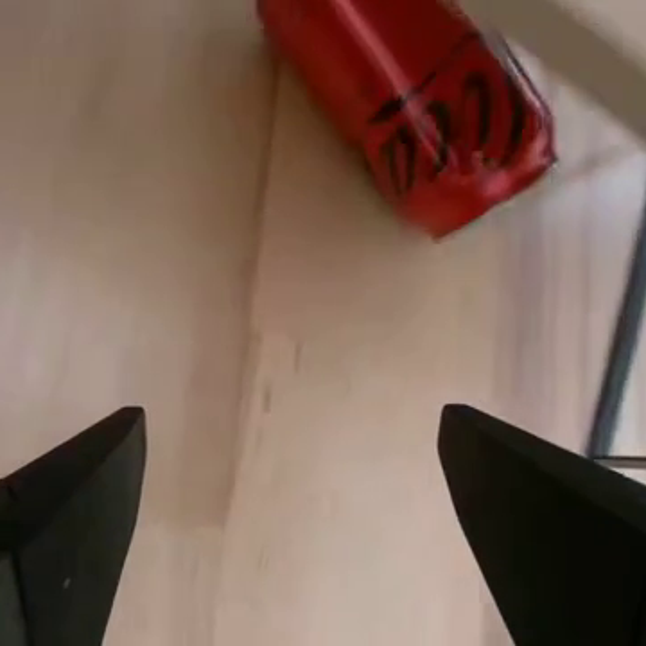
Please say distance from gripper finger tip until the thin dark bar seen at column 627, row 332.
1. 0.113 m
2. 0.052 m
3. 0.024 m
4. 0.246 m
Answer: 4
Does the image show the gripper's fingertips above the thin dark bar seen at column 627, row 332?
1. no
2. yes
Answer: 1
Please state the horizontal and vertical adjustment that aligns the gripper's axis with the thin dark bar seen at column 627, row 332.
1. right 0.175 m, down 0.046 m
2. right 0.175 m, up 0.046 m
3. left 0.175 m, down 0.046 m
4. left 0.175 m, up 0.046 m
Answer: 1
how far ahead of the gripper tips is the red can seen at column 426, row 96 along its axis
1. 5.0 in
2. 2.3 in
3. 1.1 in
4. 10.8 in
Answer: 1
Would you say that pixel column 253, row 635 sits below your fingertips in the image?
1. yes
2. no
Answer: 1
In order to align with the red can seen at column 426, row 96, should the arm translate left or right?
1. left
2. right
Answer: 2
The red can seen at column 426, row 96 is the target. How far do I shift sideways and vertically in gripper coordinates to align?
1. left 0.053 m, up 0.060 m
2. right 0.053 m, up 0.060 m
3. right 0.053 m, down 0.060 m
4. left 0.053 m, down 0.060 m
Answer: 2
